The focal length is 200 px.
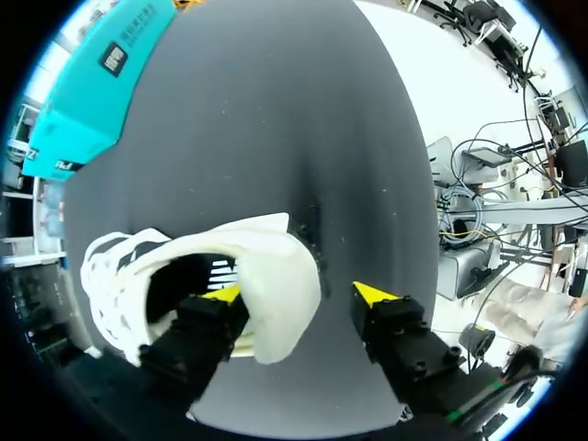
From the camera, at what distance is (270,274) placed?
7.3 cm

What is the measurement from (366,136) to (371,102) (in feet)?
0.16

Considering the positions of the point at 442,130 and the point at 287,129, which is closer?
the point at 287,129

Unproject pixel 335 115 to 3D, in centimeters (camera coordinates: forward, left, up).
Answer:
(18.0, -3.9, 10.5)

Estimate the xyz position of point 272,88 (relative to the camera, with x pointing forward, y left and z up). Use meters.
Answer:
(0.180, 0.028, 0.142)

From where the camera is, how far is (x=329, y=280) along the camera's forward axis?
6.96 inches

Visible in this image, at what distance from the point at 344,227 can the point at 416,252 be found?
8.8 cm

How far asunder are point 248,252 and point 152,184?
183 mm

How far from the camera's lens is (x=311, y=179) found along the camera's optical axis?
0.584 feet

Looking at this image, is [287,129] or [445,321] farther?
[445,321]

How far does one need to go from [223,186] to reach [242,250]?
0.374ft

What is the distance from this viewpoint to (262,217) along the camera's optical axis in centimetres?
17.1

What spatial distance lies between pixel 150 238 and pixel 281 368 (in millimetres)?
211

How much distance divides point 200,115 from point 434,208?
0.935ft

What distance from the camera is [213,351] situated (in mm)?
53

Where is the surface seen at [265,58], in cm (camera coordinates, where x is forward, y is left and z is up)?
(18.1, 4.0, 19.9)

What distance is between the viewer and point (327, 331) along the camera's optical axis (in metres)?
0.18

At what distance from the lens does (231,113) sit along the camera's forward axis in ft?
0.59

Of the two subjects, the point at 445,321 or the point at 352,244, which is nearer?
the point at 352,244

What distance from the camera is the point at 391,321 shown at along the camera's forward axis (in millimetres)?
63

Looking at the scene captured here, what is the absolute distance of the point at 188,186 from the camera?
0.582 ft
